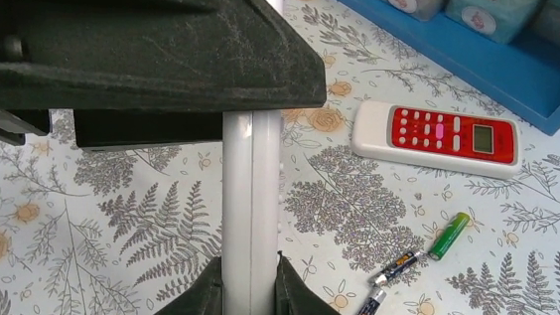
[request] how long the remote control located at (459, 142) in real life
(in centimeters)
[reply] Somewhere around 13.1 cm.
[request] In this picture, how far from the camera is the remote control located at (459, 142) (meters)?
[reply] Close to 0.313 m.
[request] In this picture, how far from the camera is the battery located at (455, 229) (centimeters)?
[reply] Depth: 29.1 cm.
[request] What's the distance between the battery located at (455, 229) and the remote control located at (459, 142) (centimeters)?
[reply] It comes to 7.4 cm.
